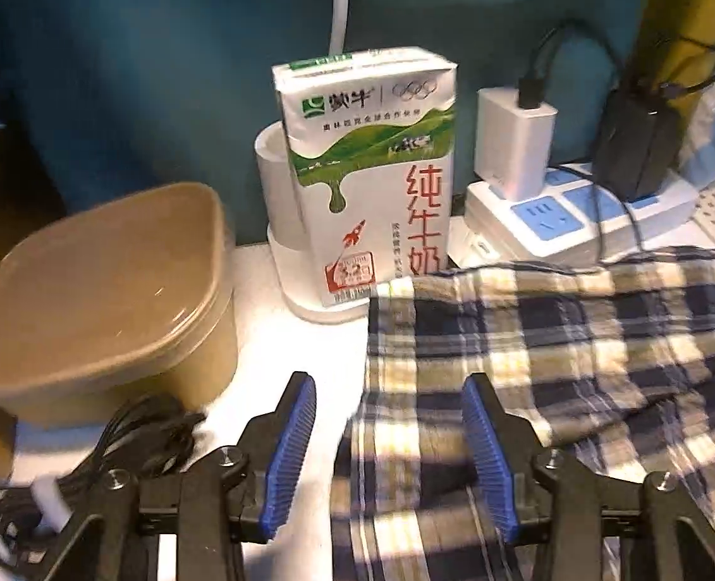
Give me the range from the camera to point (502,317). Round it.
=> 16 cm.
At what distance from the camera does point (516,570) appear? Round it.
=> 10 cm.
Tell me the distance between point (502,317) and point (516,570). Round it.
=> 10 cm.
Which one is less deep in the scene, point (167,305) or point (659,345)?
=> Point (659,345).
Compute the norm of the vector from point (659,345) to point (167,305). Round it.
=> 24 cm.
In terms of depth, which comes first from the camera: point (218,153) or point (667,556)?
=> Point (667,556).
